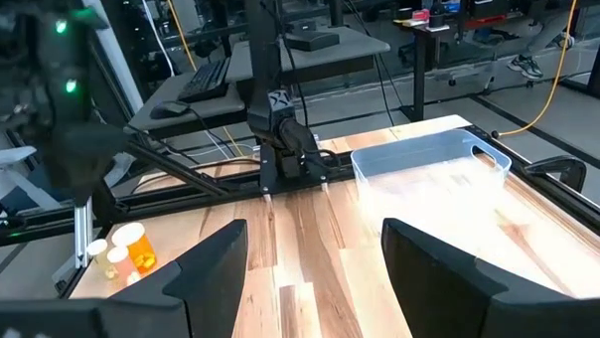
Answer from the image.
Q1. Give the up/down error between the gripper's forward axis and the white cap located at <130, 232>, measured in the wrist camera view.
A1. 18.9 cm down

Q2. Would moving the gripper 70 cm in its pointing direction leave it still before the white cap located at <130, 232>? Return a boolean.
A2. false

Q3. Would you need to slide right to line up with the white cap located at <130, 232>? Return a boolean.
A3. false

